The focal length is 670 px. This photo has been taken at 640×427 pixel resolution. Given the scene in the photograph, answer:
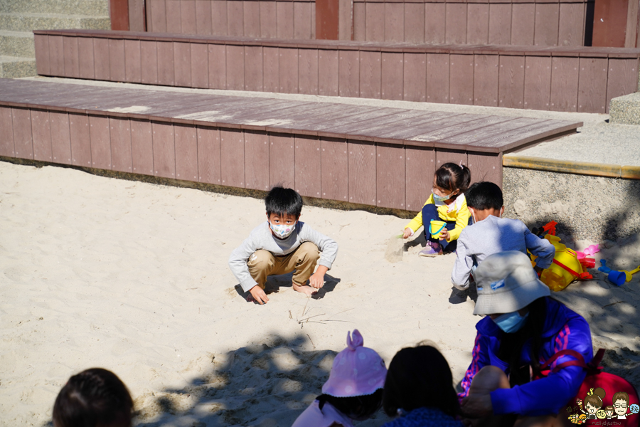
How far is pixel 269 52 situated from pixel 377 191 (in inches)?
152

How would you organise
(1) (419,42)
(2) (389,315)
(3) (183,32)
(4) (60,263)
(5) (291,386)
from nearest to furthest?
(5) (291,386)
(2) (389,315)
(4) (60,263)
(1) (419,42)
(3) (183,32)

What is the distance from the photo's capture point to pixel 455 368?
3.40 m

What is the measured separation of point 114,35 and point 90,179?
364 cm

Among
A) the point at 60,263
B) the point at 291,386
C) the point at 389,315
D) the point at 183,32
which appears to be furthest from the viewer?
the point at 183,32

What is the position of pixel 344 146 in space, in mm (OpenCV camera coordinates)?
(205, -554, 5602)

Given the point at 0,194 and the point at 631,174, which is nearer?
the point at 631,174

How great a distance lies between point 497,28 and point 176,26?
5.11m

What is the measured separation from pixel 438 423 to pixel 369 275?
109 inches

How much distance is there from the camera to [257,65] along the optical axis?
8797 millimetres

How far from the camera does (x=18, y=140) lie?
291 inches

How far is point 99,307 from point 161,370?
0.98 m

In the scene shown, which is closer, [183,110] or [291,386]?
[291,386]

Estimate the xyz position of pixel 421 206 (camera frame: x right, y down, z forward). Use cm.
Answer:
(80, -6, 534)

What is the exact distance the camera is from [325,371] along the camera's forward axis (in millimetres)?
3502

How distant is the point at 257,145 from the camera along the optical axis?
604 cm

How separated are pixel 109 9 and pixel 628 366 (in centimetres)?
1026

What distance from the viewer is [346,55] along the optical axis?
8.24m

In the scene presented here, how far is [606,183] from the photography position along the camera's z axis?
15.0 feet

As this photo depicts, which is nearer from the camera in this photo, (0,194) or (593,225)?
(593,225)

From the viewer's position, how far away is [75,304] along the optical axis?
14.3 feet

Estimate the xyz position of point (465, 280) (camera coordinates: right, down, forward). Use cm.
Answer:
(86, 39, 399)

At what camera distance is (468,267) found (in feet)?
12.9
